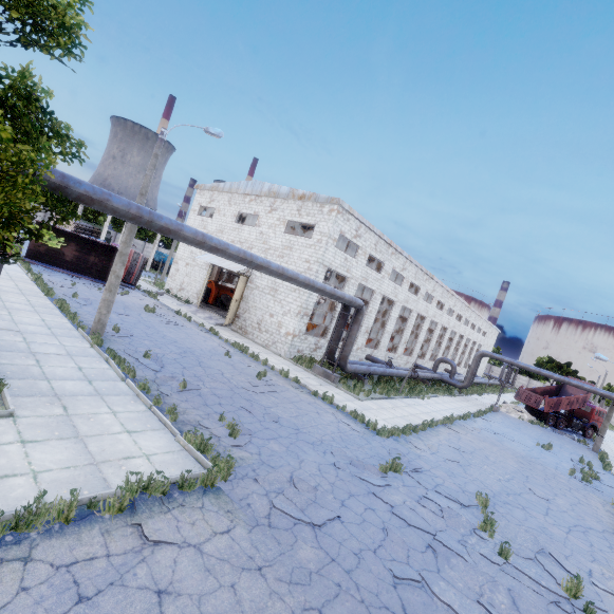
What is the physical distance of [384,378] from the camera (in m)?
27.9

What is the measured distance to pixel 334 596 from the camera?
5.52 meters

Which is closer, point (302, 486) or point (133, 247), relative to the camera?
point (302, 486)

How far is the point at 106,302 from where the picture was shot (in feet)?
46.0

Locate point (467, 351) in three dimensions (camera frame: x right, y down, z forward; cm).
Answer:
(2770, 761, 5797)

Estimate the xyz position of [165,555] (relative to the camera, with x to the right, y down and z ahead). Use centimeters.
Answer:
(-218, 383, 521)

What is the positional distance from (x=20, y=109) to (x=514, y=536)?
1525 cm

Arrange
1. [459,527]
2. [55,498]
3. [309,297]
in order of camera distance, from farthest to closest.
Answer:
[309,297], [459,527], [55,498]

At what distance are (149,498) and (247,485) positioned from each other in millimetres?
2198

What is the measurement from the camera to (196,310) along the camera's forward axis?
2903 cm

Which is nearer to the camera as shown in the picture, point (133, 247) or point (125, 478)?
point (125, 478)

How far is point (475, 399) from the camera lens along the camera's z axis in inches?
1426

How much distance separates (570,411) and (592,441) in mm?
3689

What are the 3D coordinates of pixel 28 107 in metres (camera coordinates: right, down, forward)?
(-5.30, -3.80, 6.50)

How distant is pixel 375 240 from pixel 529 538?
21565mm

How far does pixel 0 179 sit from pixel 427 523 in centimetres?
1168

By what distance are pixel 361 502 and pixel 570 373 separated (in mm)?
91099

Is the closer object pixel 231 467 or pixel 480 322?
pixel 231 467

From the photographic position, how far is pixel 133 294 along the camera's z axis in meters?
27.1

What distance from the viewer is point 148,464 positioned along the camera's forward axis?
7199mm

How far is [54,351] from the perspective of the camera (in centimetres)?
1114

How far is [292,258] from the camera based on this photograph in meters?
24.7

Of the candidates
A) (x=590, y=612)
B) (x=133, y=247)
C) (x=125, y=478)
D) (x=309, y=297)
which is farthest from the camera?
(x=133, y=247)
